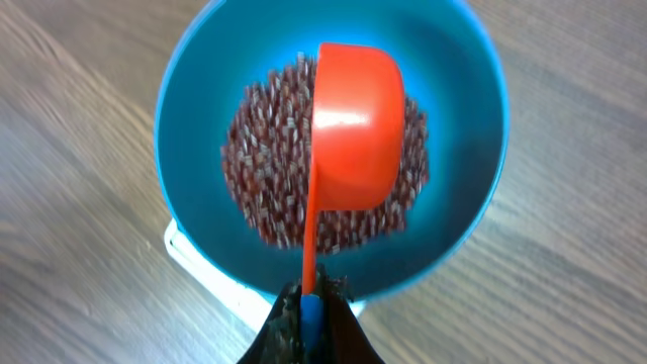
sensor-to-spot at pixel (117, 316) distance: 0.279 m
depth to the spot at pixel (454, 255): 0.231 m
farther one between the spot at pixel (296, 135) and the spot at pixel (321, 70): the spot at pixel (296, 135)
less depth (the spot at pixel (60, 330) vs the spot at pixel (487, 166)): the spot at pixel (487, 166)
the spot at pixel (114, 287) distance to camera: 0.282 m
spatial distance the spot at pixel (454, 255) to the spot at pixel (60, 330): 0.341 m
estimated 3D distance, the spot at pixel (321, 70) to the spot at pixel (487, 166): 0.087 m
